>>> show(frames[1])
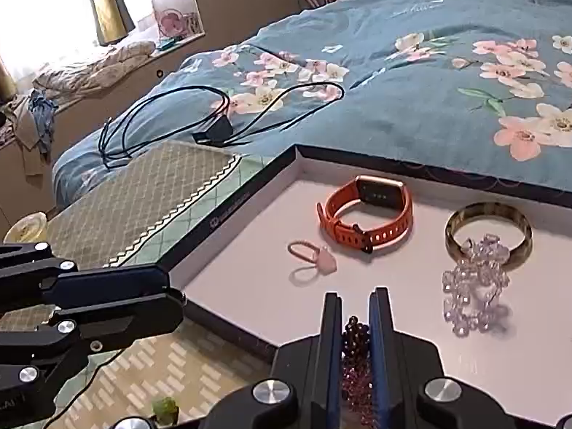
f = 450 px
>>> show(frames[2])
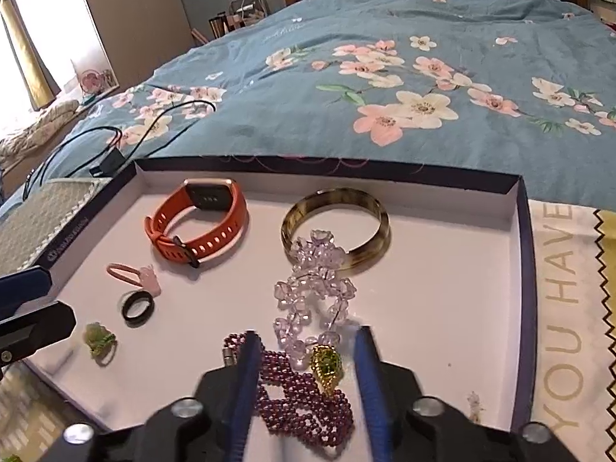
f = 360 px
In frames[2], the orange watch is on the left.
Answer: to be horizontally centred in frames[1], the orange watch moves left.
